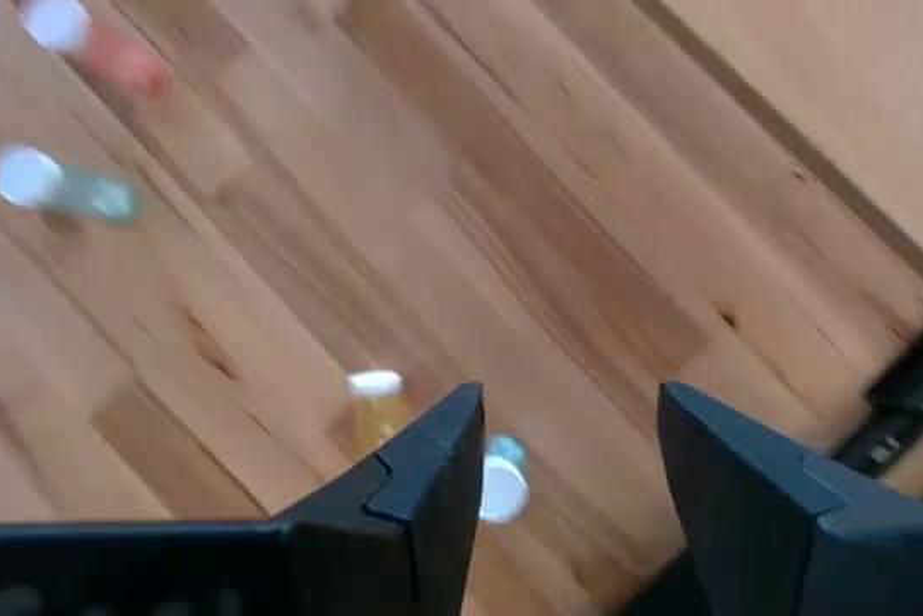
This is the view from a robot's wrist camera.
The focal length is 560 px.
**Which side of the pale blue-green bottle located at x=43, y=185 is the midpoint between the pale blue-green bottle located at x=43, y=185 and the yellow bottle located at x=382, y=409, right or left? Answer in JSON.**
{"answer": "right"}

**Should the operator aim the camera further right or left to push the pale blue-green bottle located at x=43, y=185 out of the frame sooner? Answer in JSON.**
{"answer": "right"}

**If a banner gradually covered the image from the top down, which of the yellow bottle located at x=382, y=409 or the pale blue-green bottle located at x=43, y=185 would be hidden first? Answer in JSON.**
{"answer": "the pale blue-green bottle"}

